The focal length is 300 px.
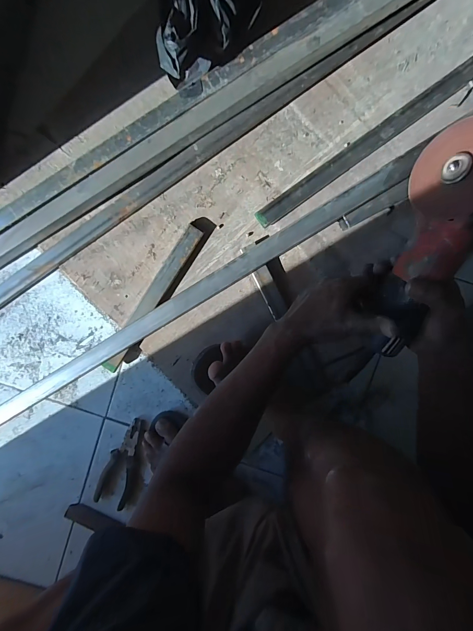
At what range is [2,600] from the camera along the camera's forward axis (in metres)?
0.67

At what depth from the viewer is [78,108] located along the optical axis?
1.880 ft

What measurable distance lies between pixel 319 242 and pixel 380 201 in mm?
125

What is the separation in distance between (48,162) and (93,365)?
0.41 metres

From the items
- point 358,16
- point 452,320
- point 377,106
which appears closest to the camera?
point 452,320

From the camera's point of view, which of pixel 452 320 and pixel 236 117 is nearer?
pixel 452 320

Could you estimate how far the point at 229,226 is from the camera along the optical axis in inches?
23.46

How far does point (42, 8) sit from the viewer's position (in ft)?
1.92

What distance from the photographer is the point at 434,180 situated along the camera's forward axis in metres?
0.33

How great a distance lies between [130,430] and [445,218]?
0.64 metres

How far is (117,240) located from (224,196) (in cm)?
23.3

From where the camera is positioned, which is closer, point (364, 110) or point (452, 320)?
point (452, 320)

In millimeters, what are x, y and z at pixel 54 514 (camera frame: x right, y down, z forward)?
(-406, 444, 673)

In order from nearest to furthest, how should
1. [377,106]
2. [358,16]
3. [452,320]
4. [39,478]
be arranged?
[452,320] < [358,16] < [377,106] < [39,478]

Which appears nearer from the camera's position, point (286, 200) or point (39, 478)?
point (286, 200)

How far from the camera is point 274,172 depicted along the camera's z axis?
22.96 inches

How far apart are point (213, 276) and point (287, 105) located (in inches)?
14.12

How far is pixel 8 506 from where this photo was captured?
0.68m

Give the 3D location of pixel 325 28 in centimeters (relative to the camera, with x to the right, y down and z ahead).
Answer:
(14.7, -47.3, 49.8)

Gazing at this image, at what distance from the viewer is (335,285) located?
1.278ft

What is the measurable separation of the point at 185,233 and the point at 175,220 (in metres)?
0.04

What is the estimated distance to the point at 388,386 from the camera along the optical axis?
0.63 meters

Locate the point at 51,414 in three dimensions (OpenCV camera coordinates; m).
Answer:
(-0.402, 0.215, 0.656)
